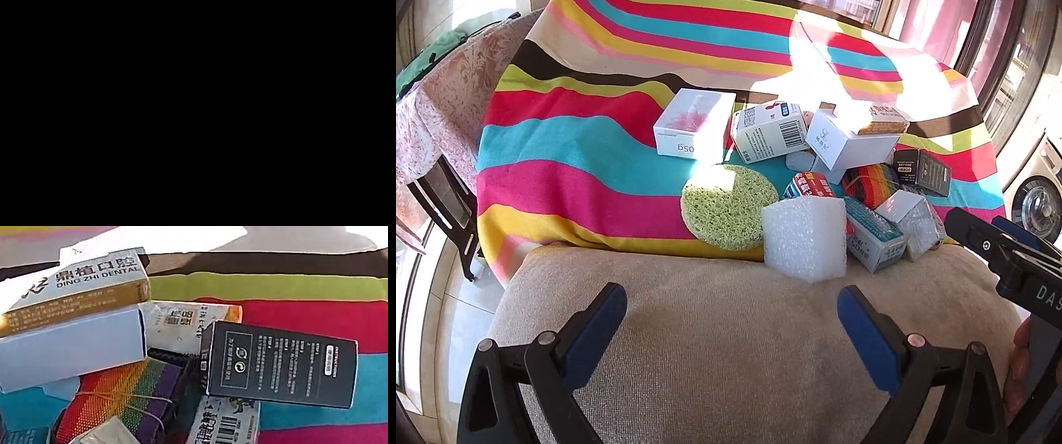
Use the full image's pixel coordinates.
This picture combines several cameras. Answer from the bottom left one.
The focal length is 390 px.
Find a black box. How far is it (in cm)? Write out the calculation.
Position in the image: (281, 366)
Edges: (274, 402), (282, 330)
Apparent span = sqrt((282 - 274)^2 + (402 - 330)^2) = 72 px
True span ≈ 3.7 cm
Distance from the camera = focal length * true span / apparent span = 390 * 3.7 / 72 = 20.0 cm
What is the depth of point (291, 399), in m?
0.191
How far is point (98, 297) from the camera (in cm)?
17.6
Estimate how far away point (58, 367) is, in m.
0.199
